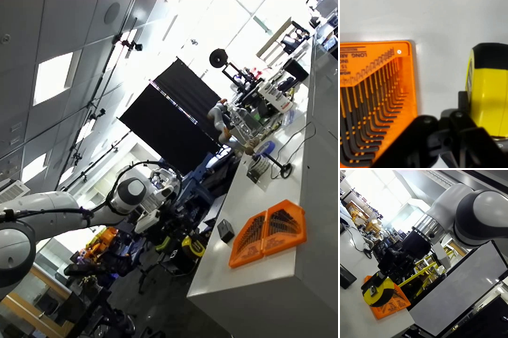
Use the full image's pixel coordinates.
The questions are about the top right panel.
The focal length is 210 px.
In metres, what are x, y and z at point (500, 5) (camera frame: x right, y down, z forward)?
(0.100, -0.104, 0.257)

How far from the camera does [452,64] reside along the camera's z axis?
11.18 inches

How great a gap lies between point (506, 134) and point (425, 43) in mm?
177

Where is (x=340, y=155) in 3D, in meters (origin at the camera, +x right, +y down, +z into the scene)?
(-0.118, 0.103, 0.323)

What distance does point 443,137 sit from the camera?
0.12 m

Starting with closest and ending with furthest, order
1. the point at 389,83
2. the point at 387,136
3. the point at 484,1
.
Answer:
the point at 484,1, the point at 389,83, the point at 387,136

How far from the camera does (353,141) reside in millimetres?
316

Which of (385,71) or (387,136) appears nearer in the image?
(385,71)

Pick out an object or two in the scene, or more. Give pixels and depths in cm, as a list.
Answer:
- tape measure (501,96): 13.2 cm
- white table (446,15): 26.9 cm
- open orange hex key case (409,105): 29.3 cm

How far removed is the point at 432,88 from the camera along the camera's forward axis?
0.30 meters

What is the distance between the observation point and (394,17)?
0.916 ft

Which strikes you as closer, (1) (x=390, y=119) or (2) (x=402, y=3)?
(2) (x=402, y=3)

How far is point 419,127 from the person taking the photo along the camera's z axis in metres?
0.11

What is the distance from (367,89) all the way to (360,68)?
3.0 cm

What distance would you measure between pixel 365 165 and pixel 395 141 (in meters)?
0.25

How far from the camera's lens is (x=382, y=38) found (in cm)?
28.8

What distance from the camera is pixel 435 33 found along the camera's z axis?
27.7cm

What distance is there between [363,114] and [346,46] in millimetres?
94
